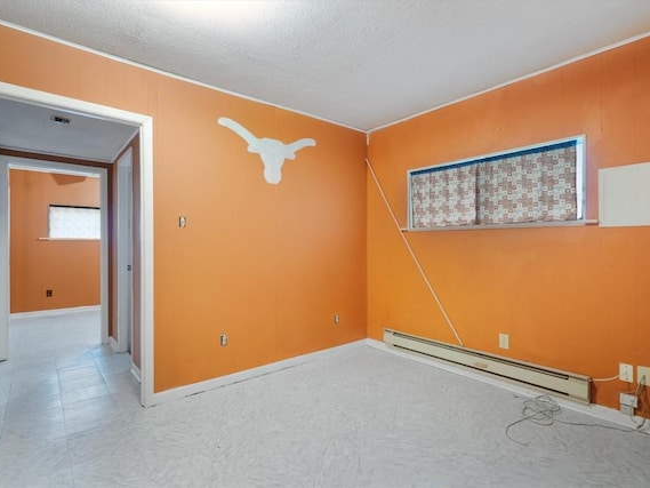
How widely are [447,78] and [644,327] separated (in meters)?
2.15

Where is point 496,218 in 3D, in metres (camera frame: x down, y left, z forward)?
(-0.20, -1.39, 2.76)

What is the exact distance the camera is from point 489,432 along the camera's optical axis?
2.10 m

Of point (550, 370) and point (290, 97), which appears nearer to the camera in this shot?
point (550, 370)

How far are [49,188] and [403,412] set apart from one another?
659 centimetres

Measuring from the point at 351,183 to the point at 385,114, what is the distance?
2.60 ft

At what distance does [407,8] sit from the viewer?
1.86m

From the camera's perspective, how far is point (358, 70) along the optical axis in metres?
2.54

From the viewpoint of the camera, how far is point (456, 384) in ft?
9.23

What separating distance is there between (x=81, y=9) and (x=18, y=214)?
515cm

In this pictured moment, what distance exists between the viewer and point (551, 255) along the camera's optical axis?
250 cm

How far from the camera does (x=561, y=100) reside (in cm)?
241

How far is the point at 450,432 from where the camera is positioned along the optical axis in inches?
83.0

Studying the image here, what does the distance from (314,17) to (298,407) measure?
2.48 meters

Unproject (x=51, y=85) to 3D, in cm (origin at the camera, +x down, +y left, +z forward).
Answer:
(-97, 167, 220)

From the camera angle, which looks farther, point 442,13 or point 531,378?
point 531,378

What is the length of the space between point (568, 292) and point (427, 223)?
4.14 feet

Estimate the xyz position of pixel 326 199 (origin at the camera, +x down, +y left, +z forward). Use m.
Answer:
(-0.46, -0.02, 3.62)

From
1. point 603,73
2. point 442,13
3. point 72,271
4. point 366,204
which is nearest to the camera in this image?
point 442,13

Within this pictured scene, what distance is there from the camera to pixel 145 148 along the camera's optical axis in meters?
2.53

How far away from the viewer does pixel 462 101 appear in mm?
3019

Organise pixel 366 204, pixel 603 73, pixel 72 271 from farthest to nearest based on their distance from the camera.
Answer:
pixel 72 271 → pixel 366 204 → pixel 603 73

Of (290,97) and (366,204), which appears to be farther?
(366,204)
